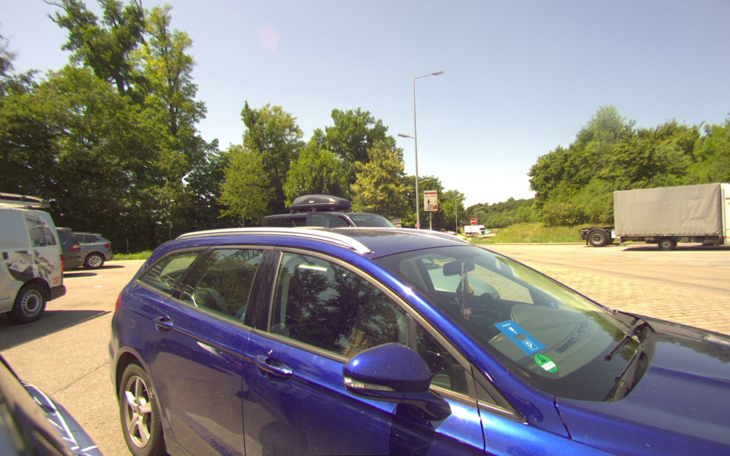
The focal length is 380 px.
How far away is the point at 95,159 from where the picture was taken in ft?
80.5

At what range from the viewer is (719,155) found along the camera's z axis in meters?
35.3

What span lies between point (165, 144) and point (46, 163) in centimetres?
858

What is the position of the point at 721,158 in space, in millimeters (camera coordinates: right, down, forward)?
(29707, -5449, 31077)

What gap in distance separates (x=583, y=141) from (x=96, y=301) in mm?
55463

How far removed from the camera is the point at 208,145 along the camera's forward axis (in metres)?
43.6

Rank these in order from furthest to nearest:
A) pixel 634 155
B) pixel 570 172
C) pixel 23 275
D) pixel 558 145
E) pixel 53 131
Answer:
1. pixel 558 145
2. pixel 570 172
3. pixel 634 155
4. pixel 53 131
5. pixel 23 275

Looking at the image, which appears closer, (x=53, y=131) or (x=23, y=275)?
(x=23, y=275)

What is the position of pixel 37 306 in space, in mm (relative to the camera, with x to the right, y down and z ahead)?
(-5563, 1340, 6564)

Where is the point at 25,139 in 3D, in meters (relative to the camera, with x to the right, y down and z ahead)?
(-19.73, -5.03, 22.40)

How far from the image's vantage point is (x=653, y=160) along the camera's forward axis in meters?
35.3

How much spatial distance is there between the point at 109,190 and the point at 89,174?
3.33 meters

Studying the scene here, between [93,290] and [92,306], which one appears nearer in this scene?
[92,306]

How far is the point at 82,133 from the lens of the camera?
83.9ft

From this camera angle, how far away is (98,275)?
13883 mm

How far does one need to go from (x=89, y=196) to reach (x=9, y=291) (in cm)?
2154

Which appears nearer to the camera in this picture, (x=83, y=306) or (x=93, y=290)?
(x=83, y=306)

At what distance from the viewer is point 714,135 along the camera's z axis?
36266mm

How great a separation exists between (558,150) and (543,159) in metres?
2.42

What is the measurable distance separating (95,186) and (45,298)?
2189cm

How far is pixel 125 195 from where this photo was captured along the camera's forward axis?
82.2ft

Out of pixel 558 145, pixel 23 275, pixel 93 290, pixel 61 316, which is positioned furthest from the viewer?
pixel 558 145

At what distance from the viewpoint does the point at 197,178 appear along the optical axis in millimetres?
40113
